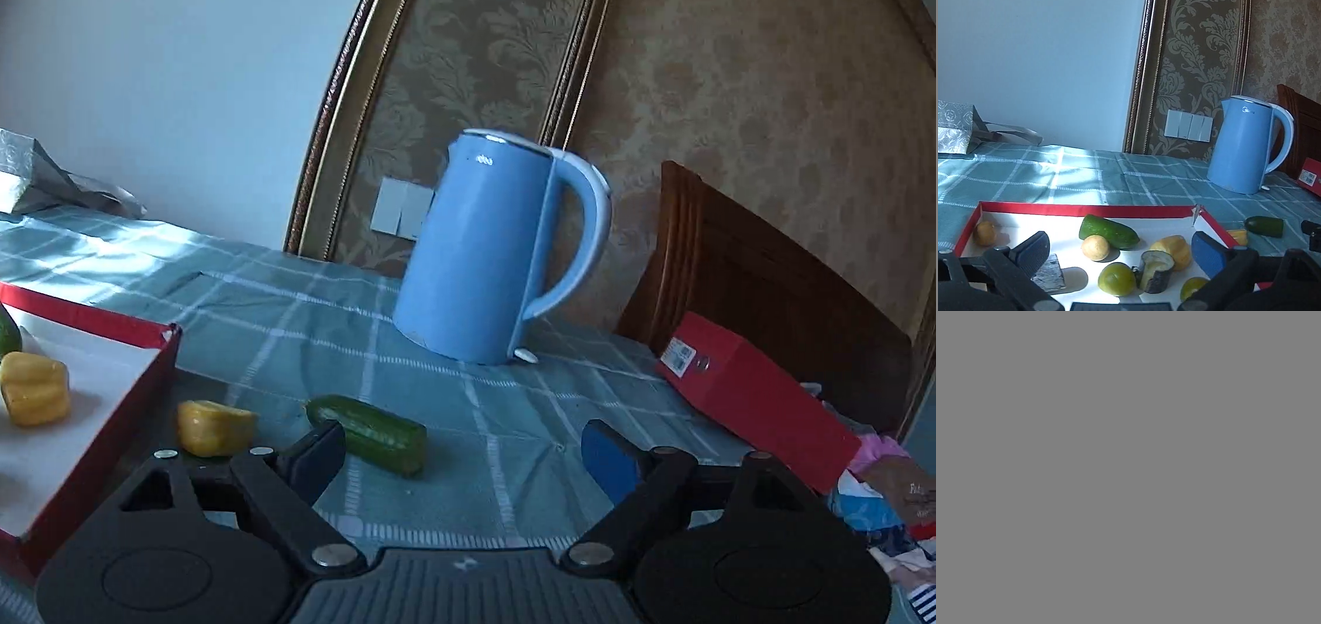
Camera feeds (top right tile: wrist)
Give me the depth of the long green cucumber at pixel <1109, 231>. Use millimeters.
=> It's 285 mm away.
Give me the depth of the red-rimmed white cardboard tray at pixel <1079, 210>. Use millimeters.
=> It's 325 mm away.
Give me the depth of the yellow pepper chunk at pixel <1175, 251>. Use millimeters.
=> It's 272 mm away.
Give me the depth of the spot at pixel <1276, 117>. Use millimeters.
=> It's 559 mm away.
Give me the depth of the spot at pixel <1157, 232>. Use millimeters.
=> It's 347 mm away.
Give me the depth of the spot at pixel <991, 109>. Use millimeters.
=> It's 757 mm away.
